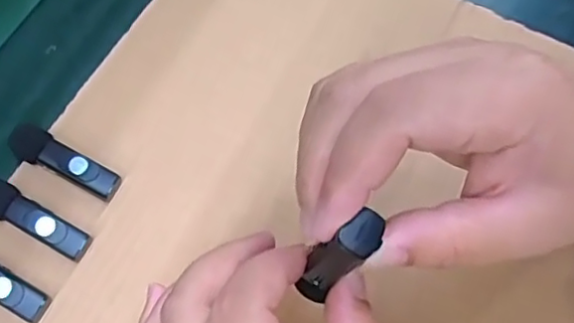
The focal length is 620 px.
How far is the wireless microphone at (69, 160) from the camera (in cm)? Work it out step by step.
Edge pixels: (10, 134), (117, 188)
True size parallel to the image plane ~ 6.5 cm
Size in pixels = sqrt((117 - 10)**2 + (188 - 134)**2) = 120 px
Distance = focal length * true size / size in pixels = 620 * 6.5 / 120 = 33.6 cm
